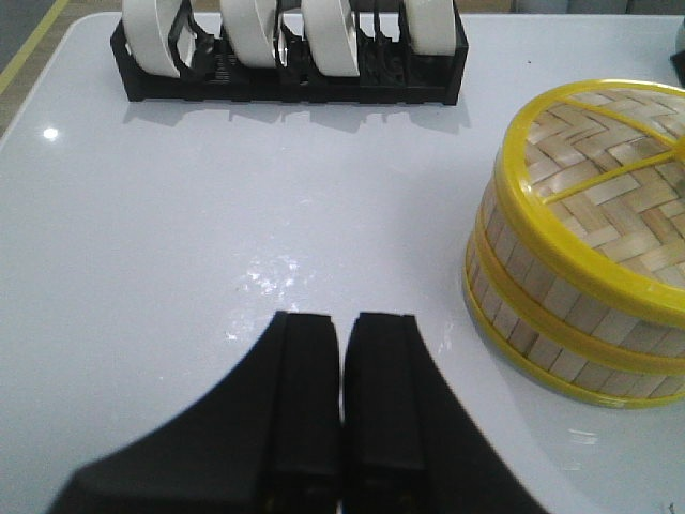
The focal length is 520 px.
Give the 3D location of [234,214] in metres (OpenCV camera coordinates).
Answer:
(-0.108, -0.019, 0.524)

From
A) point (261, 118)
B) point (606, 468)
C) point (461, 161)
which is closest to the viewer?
point (606, 468)

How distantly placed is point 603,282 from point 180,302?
0.33m

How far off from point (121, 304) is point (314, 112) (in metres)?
0.32

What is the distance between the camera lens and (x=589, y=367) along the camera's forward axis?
0.37 m

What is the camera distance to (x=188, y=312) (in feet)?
1.46

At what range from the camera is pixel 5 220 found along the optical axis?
0.51 m

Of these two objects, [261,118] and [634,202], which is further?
[261,118]

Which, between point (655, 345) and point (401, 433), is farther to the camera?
point (655, 345)

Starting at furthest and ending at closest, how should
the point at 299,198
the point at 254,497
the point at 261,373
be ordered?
the point at 299,198 → the point at 261,373 → the point at 254,497

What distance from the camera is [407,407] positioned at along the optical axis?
8.4 cm

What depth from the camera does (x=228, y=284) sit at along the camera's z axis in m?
0.47

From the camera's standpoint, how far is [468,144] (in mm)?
603

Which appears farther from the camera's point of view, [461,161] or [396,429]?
[461,161]

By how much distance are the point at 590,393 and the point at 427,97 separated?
38.7 cm

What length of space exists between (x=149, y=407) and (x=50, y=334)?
111mm

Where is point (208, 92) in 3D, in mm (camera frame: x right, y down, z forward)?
(-164, -170, 638)

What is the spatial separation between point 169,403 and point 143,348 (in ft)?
0.17

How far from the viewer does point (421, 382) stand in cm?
9.1

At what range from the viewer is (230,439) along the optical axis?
72mm

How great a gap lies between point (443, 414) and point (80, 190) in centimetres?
54.5

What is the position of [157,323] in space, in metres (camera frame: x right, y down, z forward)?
(-0.154, 0.075, 0.437)

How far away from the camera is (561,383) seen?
396 mm
